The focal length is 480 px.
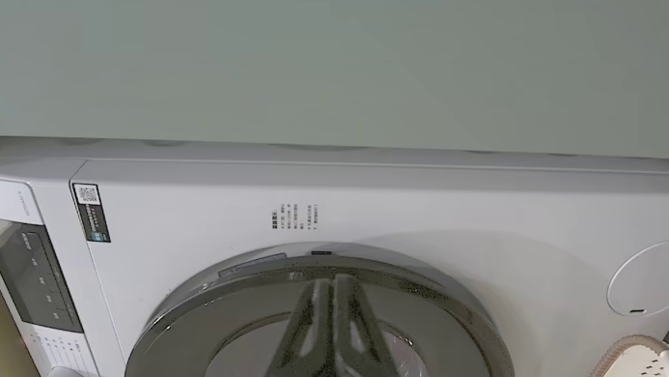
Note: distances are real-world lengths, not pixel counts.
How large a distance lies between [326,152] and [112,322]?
324 mm

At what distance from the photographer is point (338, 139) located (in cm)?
43.5

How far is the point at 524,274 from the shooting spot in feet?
1.699

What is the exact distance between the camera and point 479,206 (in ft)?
1.545

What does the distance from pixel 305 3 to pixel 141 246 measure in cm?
28.7

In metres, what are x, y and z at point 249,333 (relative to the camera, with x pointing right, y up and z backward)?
(-0.102, -0.174, -0.553)

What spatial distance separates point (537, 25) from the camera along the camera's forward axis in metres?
0.397

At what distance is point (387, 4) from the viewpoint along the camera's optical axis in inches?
15.06

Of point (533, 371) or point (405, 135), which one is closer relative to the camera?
point (405, 135)

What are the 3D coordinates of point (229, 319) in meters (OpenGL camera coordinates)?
(-0.116, -0.144, -0.508)

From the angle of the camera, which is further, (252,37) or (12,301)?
(12,301)

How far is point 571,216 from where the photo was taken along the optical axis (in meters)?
0.484

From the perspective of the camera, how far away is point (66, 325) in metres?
0.554

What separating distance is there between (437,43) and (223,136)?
201 mm

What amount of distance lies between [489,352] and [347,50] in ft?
1.191

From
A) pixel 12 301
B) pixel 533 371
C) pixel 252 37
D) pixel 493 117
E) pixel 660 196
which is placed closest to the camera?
pixel 252 37

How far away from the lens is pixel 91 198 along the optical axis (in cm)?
45.5

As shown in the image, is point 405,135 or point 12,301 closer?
point 405,135

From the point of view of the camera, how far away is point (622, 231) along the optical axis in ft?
1.638

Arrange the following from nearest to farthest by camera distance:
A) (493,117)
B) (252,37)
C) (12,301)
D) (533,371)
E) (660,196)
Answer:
1. (252,37)
2. (493,117)
3. (660,196)
4. (12,301)
5. (533,371)

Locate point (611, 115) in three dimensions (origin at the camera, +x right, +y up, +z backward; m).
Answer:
(0.255, 0.067, -0.439)

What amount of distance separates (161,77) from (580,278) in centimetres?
48.3

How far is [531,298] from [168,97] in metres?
0.440
